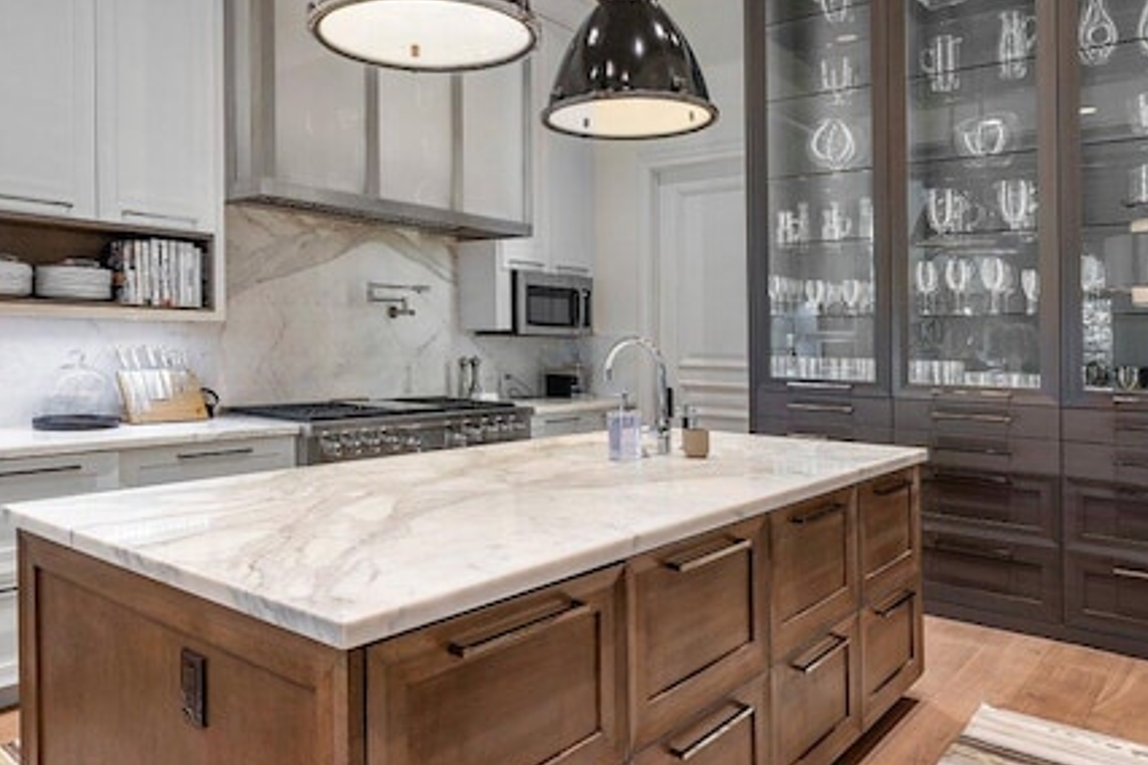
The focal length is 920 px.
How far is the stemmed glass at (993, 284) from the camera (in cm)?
394.3
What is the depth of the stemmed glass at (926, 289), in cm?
409.0
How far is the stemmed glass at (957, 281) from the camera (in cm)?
403.9
